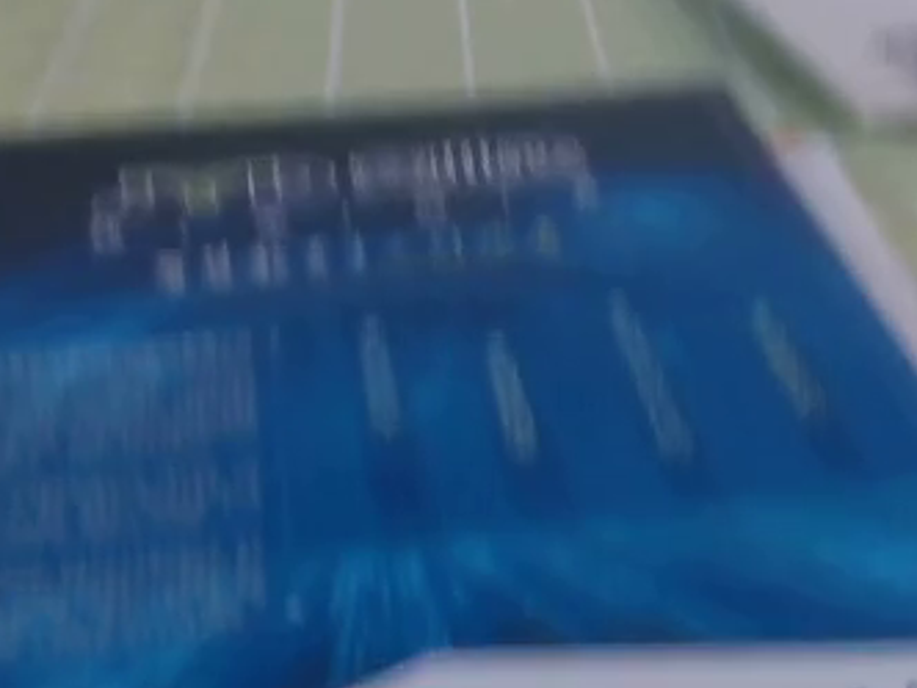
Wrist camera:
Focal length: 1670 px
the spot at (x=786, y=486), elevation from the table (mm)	40
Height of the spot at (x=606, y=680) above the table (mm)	39
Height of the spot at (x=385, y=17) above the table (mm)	0
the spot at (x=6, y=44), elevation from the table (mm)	0
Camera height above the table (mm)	218
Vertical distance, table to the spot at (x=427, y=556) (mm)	40
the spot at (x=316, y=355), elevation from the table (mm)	40
